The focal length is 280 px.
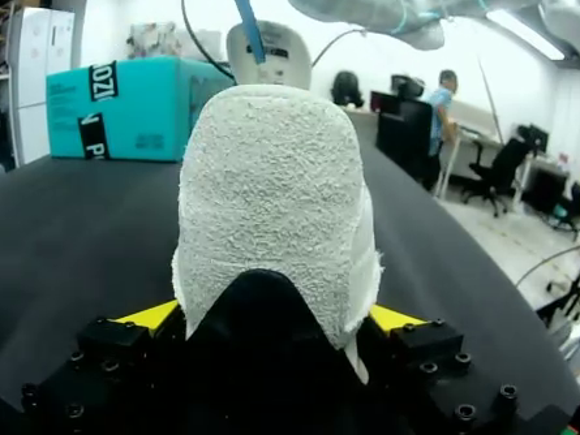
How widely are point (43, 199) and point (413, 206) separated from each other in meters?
0.454

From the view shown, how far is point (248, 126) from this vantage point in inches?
3.28

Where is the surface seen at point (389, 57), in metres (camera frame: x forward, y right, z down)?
(2.694, 1.196, -1.850)

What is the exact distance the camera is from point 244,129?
83mm

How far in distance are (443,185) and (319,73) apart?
187.6 cm

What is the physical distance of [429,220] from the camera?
11.57 inches

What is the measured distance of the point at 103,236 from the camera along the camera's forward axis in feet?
0.626

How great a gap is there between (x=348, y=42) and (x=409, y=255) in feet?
10.545

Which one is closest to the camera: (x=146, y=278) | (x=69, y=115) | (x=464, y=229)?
(x=146, y=278)

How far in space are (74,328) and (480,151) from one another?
11.469ft

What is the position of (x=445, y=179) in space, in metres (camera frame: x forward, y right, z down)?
(2.675, 1.716, -0.400)

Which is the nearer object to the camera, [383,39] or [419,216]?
[419,216]

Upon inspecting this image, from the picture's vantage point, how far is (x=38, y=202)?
0.713 ft

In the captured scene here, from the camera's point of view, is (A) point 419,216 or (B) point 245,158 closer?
(B) point 245,158

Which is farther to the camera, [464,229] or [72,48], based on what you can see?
[72,48]

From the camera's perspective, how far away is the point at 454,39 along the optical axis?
8.145 feet

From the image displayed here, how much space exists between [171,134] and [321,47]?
2977 mm

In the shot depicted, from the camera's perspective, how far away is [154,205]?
0.829ft

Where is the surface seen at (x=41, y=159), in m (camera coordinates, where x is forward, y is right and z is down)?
(0.351, -0.467, -0.103)

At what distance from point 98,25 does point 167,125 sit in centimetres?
358.2

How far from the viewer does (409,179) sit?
1.450 ft

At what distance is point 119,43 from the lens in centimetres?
254.8

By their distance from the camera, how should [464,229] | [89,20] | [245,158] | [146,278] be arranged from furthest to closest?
1. [89,20]
2. [464,229]
3. [146,278]
4. [245,158]
